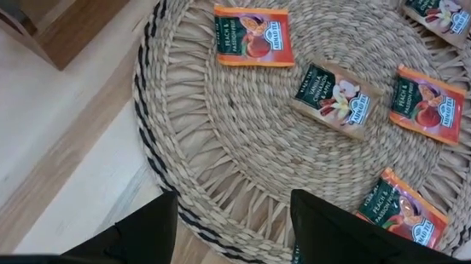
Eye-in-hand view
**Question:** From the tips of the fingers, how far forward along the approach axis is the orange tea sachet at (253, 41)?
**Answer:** Close to 0.187 m.

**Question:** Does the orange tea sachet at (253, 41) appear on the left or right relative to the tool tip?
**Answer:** Right for the orange tea sachet at (253, 41).

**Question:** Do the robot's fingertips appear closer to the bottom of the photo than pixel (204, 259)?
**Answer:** No.

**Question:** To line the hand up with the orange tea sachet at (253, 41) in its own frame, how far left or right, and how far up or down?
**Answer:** Move the gripper 0.030 m right and 0.068 m up.

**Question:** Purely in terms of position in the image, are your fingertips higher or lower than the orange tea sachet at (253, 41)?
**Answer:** The fingertips are lower in the image.

